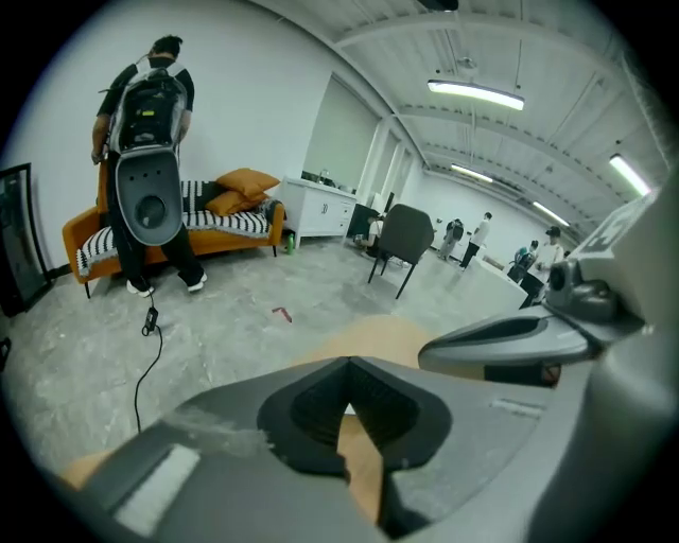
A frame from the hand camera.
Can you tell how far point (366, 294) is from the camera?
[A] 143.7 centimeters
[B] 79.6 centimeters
A
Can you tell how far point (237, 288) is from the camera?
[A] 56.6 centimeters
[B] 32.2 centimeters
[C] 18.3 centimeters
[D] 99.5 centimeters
D
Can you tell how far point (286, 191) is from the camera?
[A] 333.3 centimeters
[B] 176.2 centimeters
B
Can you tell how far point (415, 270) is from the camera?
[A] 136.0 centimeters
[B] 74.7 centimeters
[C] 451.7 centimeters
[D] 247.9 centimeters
D
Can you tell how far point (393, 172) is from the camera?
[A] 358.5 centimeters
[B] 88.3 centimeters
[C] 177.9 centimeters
A
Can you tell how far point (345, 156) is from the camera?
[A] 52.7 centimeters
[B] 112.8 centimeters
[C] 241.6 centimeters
C
